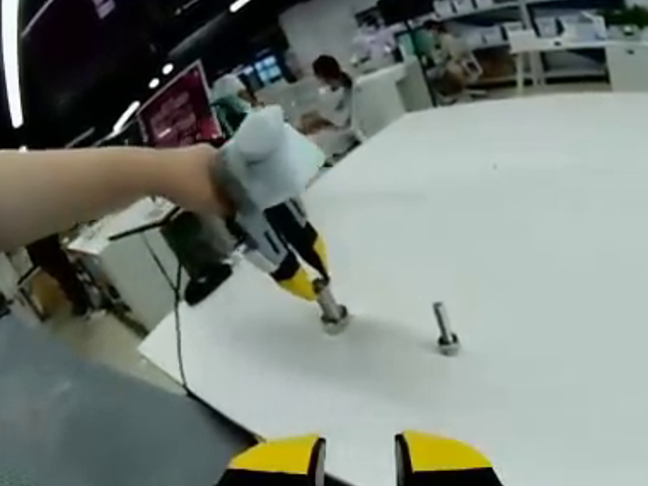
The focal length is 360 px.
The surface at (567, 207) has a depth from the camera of 43 cm.
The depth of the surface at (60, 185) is 25 cm.
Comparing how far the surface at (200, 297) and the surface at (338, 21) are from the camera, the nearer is the surface at (200, 297).
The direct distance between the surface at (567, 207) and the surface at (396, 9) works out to 399 cm.
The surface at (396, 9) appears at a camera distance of 342 cm.
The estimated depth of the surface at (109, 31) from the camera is 326 cm.
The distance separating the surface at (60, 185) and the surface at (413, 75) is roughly 435 cm.
